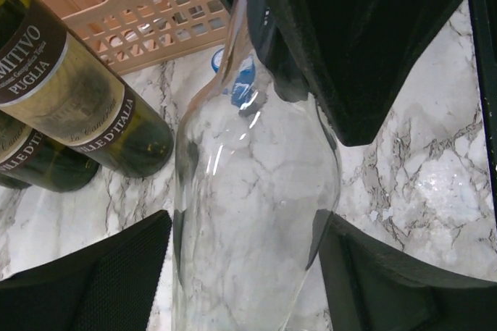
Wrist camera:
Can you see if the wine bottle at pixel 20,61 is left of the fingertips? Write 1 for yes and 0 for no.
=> 1
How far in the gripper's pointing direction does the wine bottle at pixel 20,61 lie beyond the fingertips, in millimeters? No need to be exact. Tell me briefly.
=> Approx. 88 mm.
